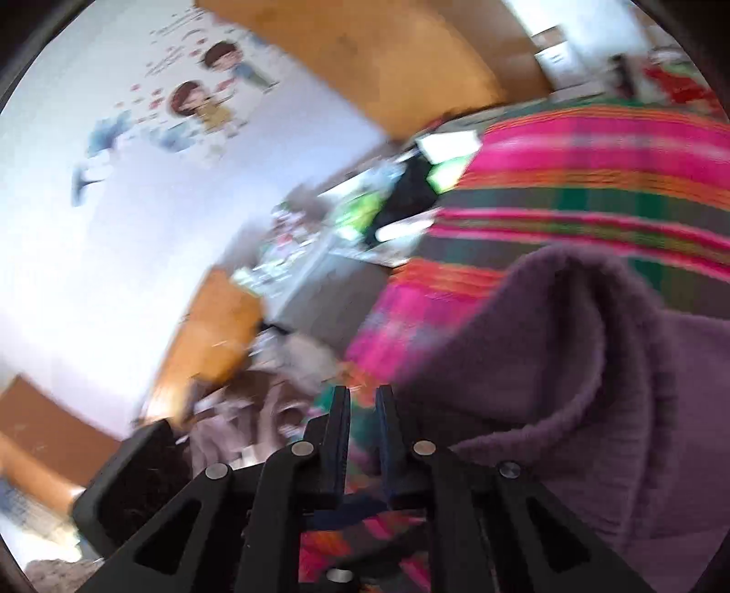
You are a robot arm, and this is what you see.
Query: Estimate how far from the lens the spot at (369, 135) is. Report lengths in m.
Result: 1.285
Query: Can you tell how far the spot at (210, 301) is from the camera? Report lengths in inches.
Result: 44.1
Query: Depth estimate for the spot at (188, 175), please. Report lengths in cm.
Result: 101.2
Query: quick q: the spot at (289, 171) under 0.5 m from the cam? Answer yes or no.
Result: no
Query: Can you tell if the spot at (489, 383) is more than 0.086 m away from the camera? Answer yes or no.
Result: yes
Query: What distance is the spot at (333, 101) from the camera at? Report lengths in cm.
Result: 111.9
